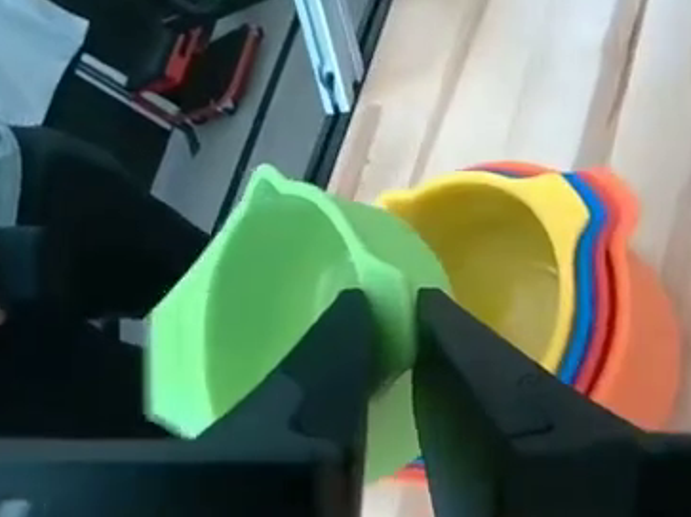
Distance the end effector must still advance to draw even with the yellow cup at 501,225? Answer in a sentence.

Depth-wise, along the approach, the yellow cup at 501,225 lies in front of the fingers by 5.4 cm.

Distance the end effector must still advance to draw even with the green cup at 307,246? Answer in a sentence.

Depth-wise, along the approach, the green cup at 307,246 lies in front of the fingers by 2.4 cm.

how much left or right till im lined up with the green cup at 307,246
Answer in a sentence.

I need to move sideways to line up with the green cup at 307,246, and the move is 1.5 cm left.

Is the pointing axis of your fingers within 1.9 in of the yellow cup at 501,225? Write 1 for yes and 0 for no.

1

